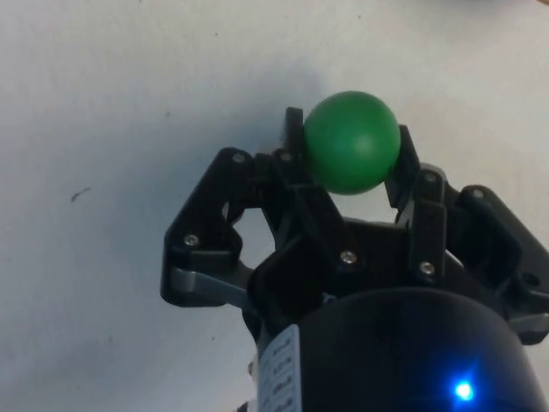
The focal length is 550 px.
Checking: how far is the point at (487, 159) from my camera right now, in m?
Maybe 0.333 m.
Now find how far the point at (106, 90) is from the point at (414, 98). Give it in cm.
approx 16.8 cm
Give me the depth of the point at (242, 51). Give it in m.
Roughly 0.292 m from the viewpoint.
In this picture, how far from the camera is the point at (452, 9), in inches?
11.2 in.
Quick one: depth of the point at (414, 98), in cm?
Close to 30.9 cm.
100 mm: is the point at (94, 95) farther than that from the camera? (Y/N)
Y
